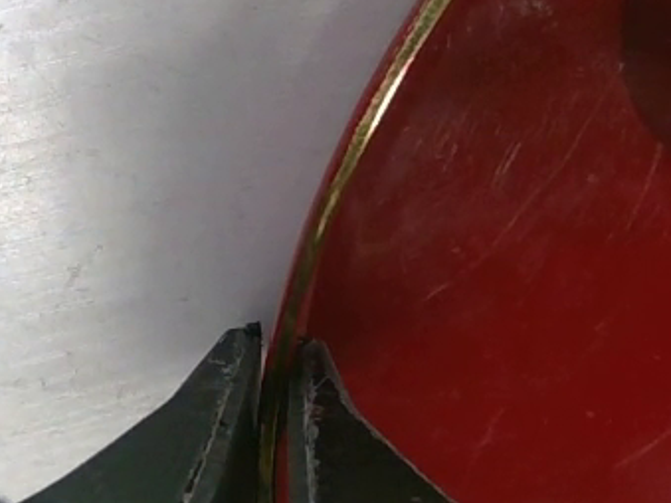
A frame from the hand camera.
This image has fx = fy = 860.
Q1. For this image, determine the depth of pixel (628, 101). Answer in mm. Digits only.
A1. 135

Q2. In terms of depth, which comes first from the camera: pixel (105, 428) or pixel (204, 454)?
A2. pixel (204, 454)

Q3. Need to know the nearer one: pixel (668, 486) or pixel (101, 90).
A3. pixel (101, 90)

